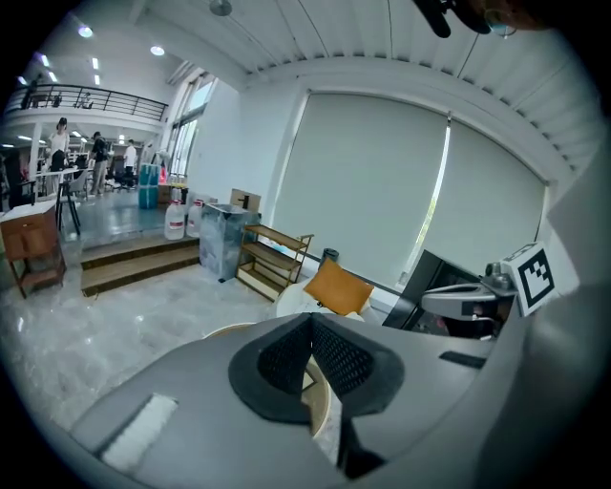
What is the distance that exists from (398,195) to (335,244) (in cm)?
86.3

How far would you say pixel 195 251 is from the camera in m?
1.673

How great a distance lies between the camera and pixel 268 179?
5.378 feet

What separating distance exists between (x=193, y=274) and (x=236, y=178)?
1.408 metres

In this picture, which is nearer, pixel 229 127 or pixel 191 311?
pixel 191 311

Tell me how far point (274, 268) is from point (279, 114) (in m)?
1.988

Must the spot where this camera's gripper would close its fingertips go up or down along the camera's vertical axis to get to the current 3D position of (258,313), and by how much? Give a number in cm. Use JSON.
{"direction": "down", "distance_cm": 62.0}

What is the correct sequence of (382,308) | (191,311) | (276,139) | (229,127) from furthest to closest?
(229,127), (276,139), (382,308), (191,311)

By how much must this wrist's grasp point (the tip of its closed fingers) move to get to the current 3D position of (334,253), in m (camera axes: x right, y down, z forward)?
(0.278, 0.059, 1.409)

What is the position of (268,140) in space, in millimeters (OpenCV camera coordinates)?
(-491, -1287, 1564)

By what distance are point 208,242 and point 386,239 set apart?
6.414ft

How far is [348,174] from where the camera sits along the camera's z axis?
1.464 m

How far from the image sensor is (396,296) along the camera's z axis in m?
1.500

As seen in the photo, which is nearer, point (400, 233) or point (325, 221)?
point (400, 233)

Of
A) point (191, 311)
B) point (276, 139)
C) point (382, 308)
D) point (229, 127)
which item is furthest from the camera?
point (229, 127)

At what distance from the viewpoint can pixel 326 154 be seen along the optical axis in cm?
151.5

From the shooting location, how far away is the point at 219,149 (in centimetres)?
194.1

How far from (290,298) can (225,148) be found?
2.393 meters

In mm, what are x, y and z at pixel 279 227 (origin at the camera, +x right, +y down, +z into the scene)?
(-383, -205, 1911)

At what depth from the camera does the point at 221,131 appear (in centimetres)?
188.4

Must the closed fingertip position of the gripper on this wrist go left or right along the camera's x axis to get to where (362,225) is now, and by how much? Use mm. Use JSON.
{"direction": "right", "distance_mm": 581}

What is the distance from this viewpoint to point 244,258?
5.537 ft

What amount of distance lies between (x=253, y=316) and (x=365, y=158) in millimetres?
1959

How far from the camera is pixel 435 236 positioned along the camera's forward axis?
1190 mm

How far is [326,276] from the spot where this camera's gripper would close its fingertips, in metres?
1.263

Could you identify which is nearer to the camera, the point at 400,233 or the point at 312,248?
the point at 400,233

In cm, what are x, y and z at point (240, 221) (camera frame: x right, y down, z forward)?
(-71.2, -23.1, 142.9)
